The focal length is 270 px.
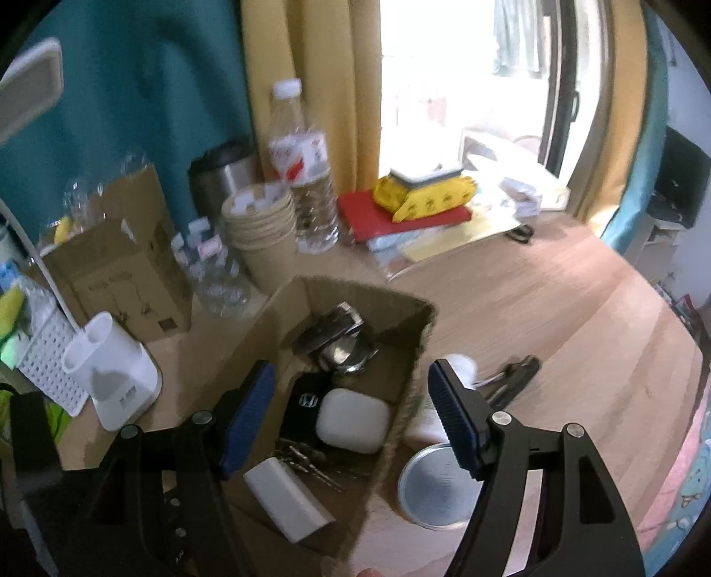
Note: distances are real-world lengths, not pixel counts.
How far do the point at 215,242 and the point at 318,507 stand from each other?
0.232 meters

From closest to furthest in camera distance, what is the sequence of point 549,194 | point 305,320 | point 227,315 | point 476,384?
1. point 476,384
2. point 305,320
3. point 227,315
4. point 549,194

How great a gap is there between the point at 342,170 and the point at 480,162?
25.7 cm

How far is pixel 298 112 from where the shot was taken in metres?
0.267

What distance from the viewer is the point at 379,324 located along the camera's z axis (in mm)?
239

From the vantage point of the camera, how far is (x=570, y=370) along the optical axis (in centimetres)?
20.7

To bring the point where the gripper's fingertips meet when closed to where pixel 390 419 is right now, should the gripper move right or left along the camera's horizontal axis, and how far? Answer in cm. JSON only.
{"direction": "right", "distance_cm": 2.8}

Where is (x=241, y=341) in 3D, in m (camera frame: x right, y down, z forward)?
(-0.082, 0.038, 0.189)

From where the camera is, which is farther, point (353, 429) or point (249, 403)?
point (353, 429)

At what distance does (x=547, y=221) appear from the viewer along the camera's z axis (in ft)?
1.287

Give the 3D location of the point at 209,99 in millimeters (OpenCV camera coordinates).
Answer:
(-165, -222, 231)

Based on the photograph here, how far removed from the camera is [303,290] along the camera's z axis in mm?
246

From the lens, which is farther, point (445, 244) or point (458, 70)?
point (458, 70)

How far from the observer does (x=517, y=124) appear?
1521mm

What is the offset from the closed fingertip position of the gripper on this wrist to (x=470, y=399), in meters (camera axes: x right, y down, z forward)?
(0.040, 0.001, -0.046)

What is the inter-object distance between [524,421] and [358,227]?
0.287 m

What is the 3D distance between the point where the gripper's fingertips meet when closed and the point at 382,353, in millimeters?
121

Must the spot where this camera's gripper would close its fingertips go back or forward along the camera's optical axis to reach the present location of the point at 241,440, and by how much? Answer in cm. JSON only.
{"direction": "back", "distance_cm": 5.5}

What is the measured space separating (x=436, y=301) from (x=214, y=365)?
0.247 m

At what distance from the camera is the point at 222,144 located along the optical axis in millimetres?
267

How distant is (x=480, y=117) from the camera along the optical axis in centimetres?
181.2

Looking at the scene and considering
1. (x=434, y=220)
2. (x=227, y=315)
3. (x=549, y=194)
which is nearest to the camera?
(x=227, y=315)

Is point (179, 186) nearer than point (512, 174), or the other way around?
point (179, 186)

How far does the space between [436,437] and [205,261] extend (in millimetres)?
244

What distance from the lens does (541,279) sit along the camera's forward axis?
0.300 m

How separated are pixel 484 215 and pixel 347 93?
27.3 centimetres

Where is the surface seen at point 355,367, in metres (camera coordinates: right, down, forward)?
(0.003, 0.066, 0.227)
